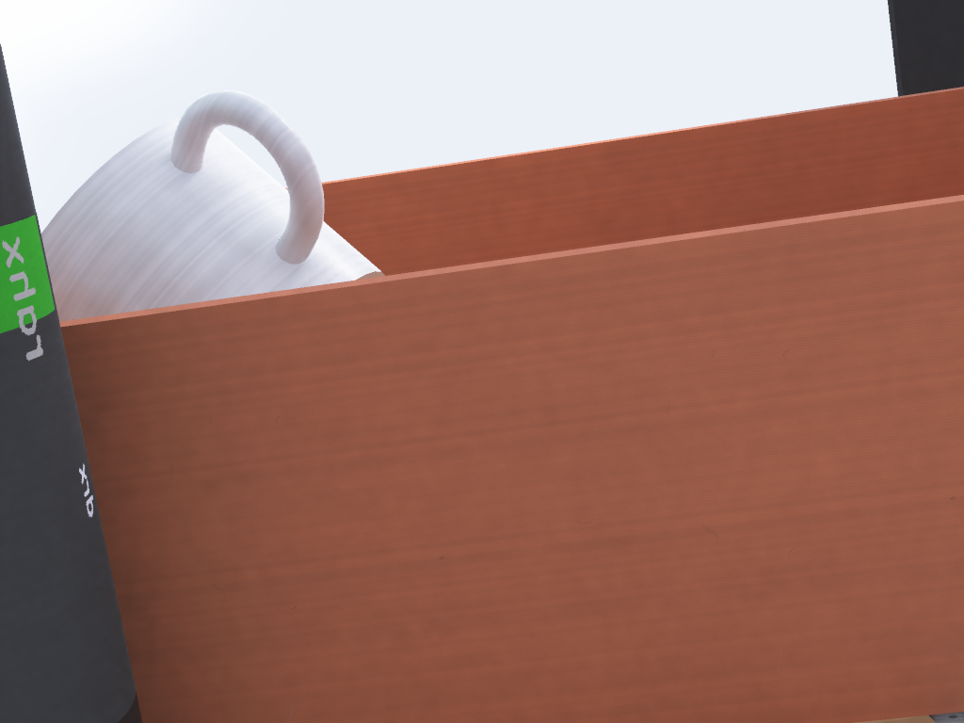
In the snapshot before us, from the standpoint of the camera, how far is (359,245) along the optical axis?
27.60 inches

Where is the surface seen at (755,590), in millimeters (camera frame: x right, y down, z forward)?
(64, 54, 411)

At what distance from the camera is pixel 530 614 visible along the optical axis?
41.8 cm

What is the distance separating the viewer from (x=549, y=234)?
692 mm

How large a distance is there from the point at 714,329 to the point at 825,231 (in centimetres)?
3.3

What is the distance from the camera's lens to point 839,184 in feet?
2.21

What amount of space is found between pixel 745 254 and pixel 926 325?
0.143 feet

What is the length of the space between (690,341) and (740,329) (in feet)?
0.04

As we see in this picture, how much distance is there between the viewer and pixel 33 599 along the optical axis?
0.36 metres

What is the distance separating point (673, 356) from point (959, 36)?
0.41m

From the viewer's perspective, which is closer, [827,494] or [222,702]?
[827,494]

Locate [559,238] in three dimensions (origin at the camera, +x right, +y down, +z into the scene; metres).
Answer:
(0.031, -0.049, 0.691)

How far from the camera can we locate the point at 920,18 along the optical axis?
753 mm

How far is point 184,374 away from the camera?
0.41 metres

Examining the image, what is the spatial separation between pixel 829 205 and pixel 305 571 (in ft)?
1.08

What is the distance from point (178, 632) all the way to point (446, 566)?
0.07 meters

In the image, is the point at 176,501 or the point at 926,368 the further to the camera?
the point at 176,501

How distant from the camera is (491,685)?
423mm

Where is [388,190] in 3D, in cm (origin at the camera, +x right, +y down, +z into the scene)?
(-3.7, -6.8, 69.5)

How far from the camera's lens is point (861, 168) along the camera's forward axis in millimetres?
673
